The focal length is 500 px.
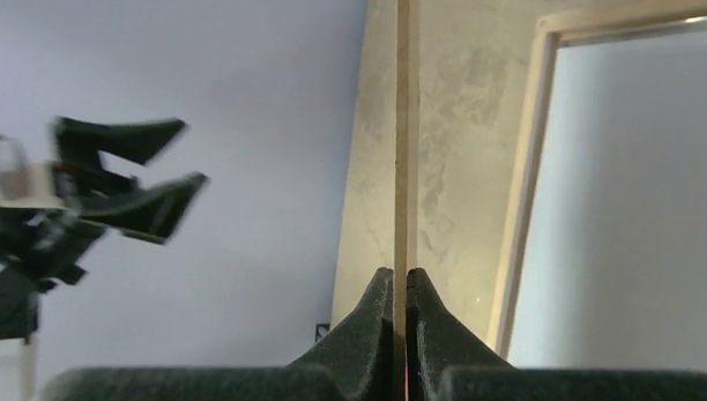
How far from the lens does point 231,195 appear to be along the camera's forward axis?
2.803 feet

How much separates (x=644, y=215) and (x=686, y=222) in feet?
0.11

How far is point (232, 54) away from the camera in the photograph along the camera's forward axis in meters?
0.81

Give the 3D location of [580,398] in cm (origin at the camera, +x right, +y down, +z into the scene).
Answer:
(1.5, 1.3, 3.1)

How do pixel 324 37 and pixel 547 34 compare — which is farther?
pixel 324 37

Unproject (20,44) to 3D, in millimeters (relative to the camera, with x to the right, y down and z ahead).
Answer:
(-438, -205, 718)

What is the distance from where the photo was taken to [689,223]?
0.31 meters

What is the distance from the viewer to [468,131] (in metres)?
0.55

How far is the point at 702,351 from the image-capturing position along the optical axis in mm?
293

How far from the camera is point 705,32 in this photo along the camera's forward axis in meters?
0.31

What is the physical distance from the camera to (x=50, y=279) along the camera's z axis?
1.842 feet

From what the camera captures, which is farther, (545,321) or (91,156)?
(91,156)

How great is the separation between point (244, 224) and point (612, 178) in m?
0.64

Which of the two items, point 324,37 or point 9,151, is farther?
point 324,37

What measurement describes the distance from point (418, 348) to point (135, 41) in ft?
2.61

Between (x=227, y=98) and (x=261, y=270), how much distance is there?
11.66 inches

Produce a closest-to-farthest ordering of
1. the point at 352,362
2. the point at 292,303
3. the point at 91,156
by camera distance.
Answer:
the point at 352,362
the point at 91,156
the point at 292,303

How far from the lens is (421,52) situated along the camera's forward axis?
66.1cm

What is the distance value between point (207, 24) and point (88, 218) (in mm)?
419

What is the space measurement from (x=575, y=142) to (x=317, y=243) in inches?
23.35

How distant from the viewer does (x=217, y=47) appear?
0.81 m

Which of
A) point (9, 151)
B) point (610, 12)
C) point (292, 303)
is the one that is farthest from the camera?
point (292, 303)

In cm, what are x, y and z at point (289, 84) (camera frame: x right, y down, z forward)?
(-10.3, -19.0, 85.4)
